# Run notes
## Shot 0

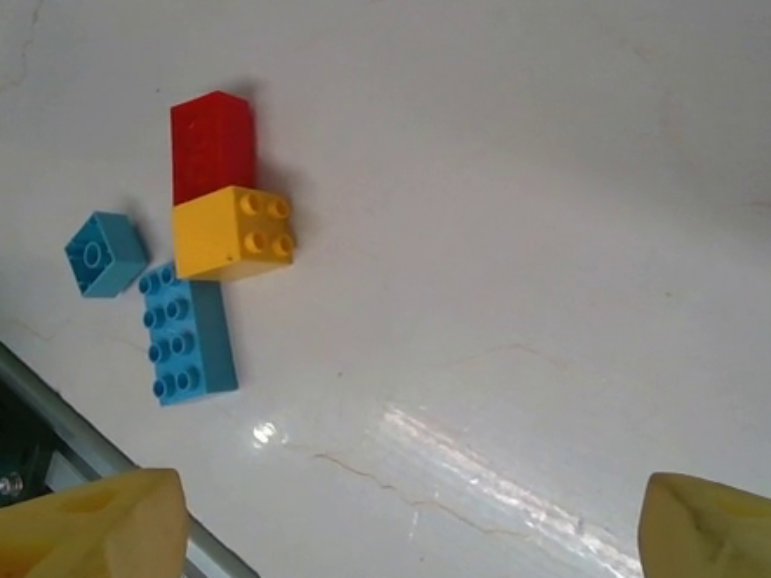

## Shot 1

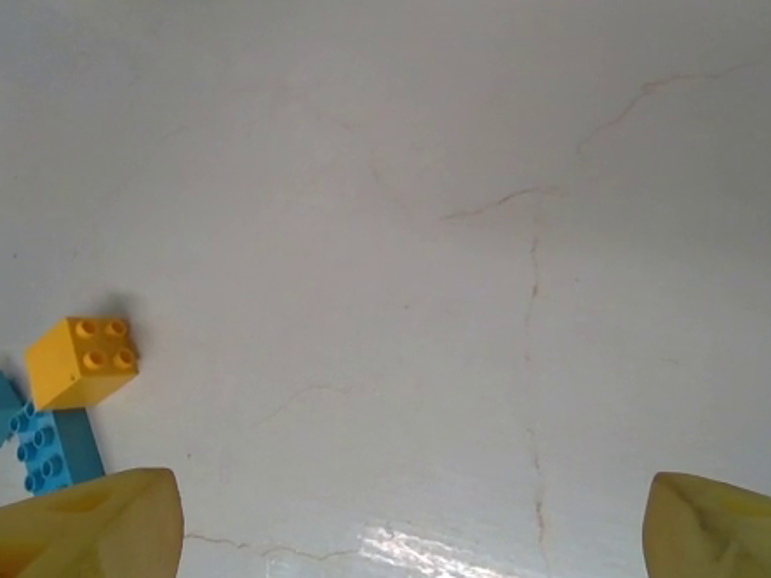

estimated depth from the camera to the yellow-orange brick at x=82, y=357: 12.4 inches
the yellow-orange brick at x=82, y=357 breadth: 2.1 inches
